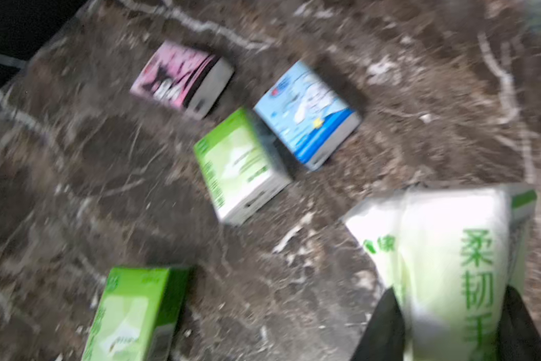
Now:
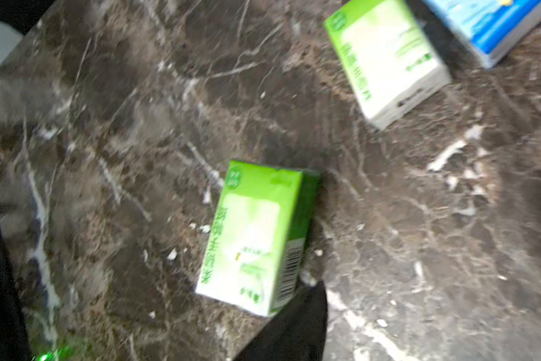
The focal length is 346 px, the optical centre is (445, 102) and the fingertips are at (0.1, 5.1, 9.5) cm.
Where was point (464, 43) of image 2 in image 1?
[292, 155]
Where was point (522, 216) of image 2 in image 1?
[337, 277]
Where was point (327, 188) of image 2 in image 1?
[196, 278]
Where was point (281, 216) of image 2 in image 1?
[150, 308]
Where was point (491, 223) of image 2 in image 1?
[316, 286]
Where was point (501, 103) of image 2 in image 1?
[325, 194]
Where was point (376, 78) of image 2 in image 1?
[227, 188]
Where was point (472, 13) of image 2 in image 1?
[295, 134]
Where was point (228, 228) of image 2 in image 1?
[105, 326]
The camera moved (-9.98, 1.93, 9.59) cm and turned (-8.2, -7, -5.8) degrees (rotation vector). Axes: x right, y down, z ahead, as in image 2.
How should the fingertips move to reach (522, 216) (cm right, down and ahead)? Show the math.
Same point in image 1: (337, 277)
Lens distortion: small
Corrected for the turn = (337, 277) rotated by (8.2, 7, 5.8) degrees = (373, 206)
Parallax in x = 373 - 522 = -149 px
Pixels from centre = 373 - 445 = -72 px
Depth = (focal length · move right - pixels from centre · move ahead) / parallax = (346 · (-9.98) - (-72) · 9.59) / (-149) = (-3453.08 - (-690.48)) / (-149) = -2762.6 / (-149) = 18.5 cm
Right of the camera ≈ 4.1 cm
Down from the camera ≈ 5.7 cm
Offset = (right, down, depth) - fingertips = (4.1, 5.7, 18.5) - (0.1, 5.1, 9.5) = (4.0, 0.6, 9.0) cm
Between the fingers? no
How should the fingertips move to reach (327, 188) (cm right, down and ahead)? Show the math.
Same point in image 1: (196, 278)
Lens distortion: small
Corrected for the turn = (196, 278) rotated by (8.2, 7, 5.8) degrees = (254, 189)
Parallax in x = 254 - 327 = -73 px
Pixels from centre = 254 - 445 = -191 px
Depth = (focal length · move right - pixels from centre · move ahead) / parallax = (346 · (-9.98) - (-191) · 9.59) / (-73) = (-3453.08 - (-1831.69)) / (-73) = -1621.39 / (-73) = 22.2 cm
Right of the camera ≈ -7.6 cm
Down from the camera ≈ 5.2 cm
Offset = (right, down, depth) - fingertips = (-7.6, 5.2, 22.2) - (0.1, 5.1, 9.5) = (-7.7, 0.1, 12.7) cm
Between the fingers? no
